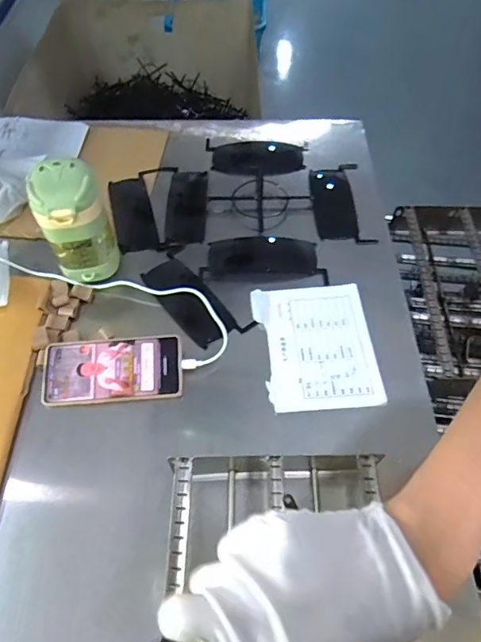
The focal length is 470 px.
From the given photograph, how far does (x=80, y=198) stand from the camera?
0.548 metres

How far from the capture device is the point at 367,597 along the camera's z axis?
0.227 metres

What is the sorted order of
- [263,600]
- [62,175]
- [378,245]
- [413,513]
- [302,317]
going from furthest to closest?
[378,245], [302,317], [62,175], [413,513], [263,600]

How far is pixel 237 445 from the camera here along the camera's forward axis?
3.417ft

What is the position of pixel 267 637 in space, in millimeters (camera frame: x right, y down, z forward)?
(13, 147, 220)

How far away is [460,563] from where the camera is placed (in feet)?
0.792

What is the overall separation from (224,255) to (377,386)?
1.098 feet

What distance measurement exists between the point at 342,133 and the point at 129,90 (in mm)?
1293

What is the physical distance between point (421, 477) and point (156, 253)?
50.9 centimetres

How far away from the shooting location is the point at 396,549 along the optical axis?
0.242m

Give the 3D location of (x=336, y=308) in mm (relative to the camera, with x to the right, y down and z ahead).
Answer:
(124, -16, 616)

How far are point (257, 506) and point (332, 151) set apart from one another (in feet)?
1.932

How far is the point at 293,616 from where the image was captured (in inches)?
8.73

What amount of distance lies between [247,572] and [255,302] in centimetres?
41.1

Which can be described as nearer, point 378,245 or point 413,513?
point 413,513

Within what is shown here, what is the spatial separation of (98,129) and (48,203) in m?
0.362

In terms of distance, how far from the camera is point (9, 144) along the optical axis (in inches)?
31.83

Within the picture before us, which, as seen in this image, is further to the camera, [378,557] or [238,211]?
[238,211]

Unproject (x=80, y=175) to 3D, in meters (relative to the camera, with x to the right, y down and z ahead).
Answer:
(-0.187, -0.170, 0.556)

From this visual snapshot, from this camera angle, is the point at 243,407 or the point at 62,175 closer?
the point at 62,175

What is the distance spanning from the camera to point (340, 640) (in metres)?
0.223

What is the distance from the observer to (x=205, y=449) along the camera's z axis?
1035 mm

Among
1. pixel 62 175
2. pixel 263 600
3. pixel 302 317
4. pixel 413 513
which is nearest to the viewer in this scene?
pixel 263 600
